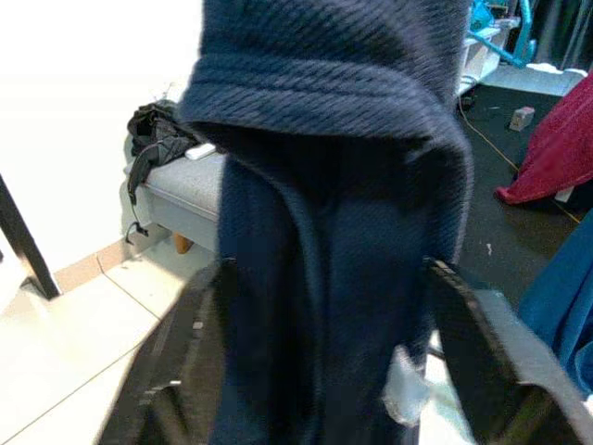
What's the range from the camera to pixel (330, 122)? From where the picture was taken, pixel (330, 122) is about 0.075 metres away.
Between pixel (374, 16) and pixel (73, 420), which is nearer the lens? Between pixel (73, 420) and pixel (374, 16), the one more in the foreground is pixel (374, 16).
Pixel (393, 235) or pixel (33, 324): which one is farther away from the camera? Comparing how far pixel (393, 235) and pixel (33, 324) are from the camera, the farther is pixel (33, 324).
I'd like the distance from the camera to pixel (40, 217). As far as I can tell, pixel (40, 217) is 0.958 metres from the camera.
So how far away from us is pixel (94, 278) in this picture? The picture puts pixel (94, 278) at a depth of 1.086 metres.
